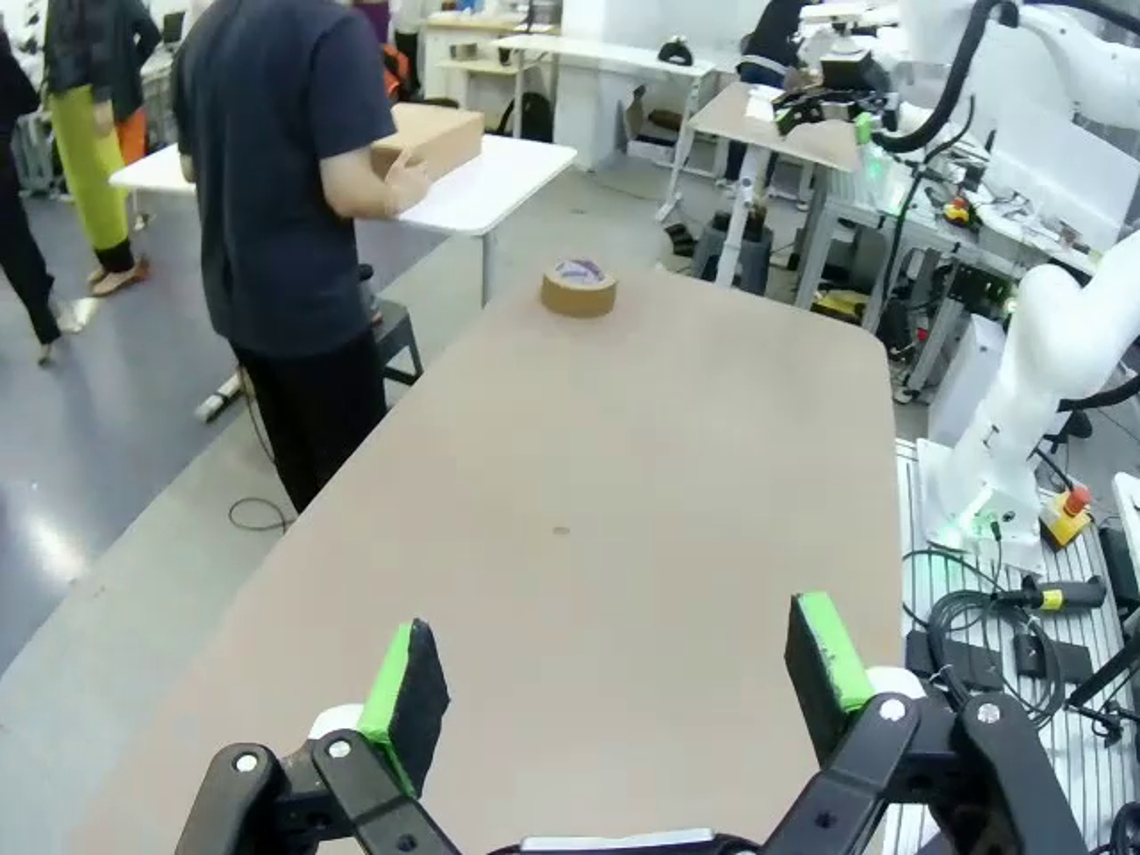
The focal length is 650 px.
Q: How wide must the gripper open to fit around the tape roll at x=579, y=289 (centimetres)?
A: 10.4
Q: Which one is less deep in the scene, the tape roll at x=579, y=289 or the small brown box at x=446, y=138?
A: tape roll
